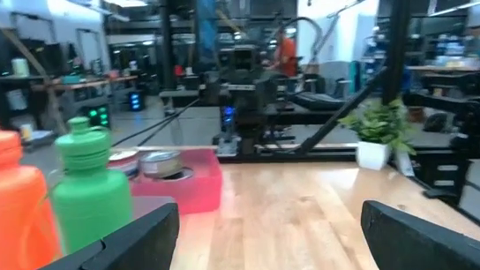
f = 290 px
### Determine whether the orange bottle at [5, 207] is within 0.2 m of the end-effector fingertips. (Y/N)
N

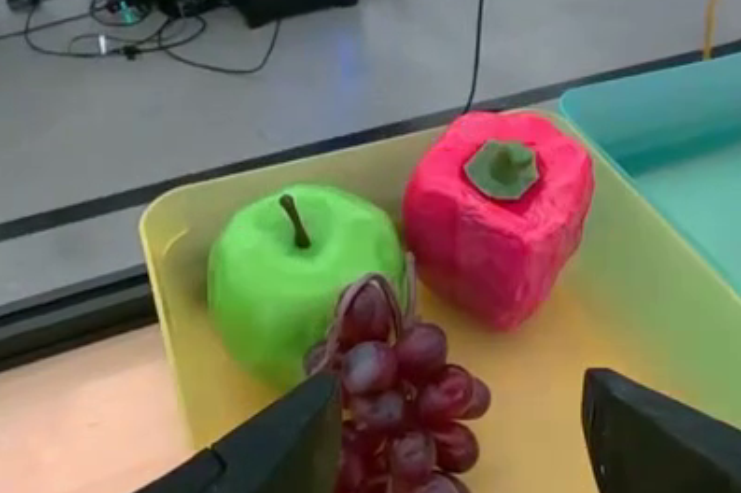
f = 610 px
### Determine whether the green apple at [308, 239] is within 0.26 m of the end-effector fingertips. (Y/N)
Y

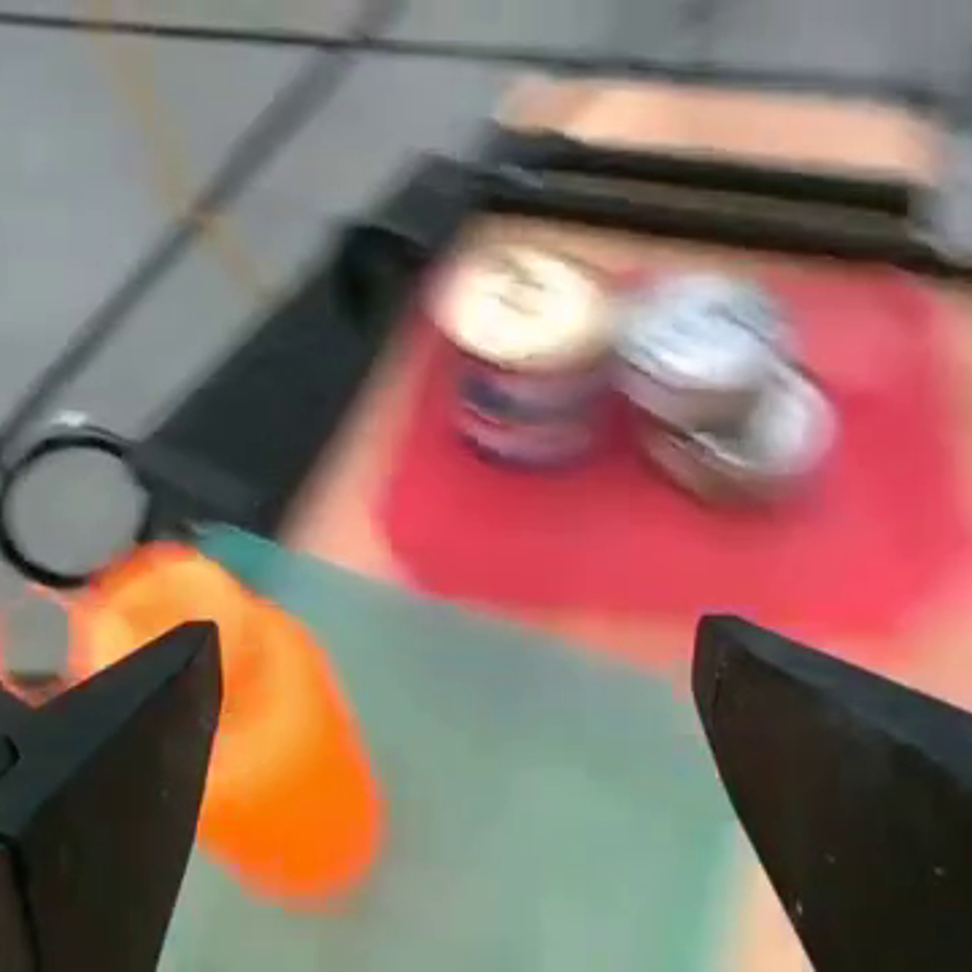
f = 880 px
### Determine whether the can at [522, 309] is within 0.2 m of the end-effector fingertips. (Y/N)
N

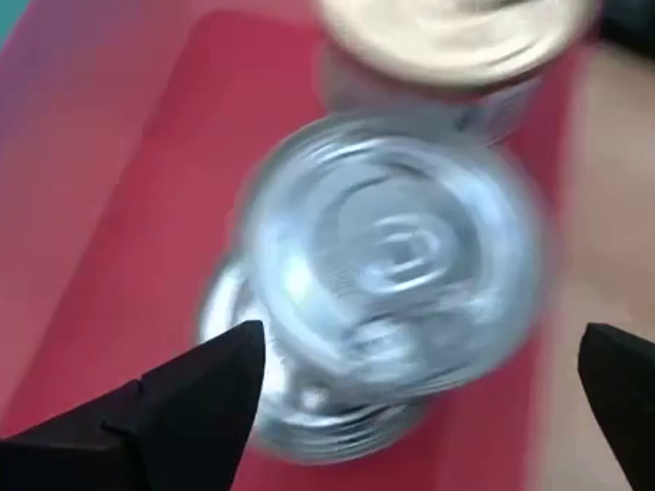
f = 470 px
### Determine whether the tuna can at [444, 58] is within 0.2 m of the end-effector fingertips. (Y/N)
Y

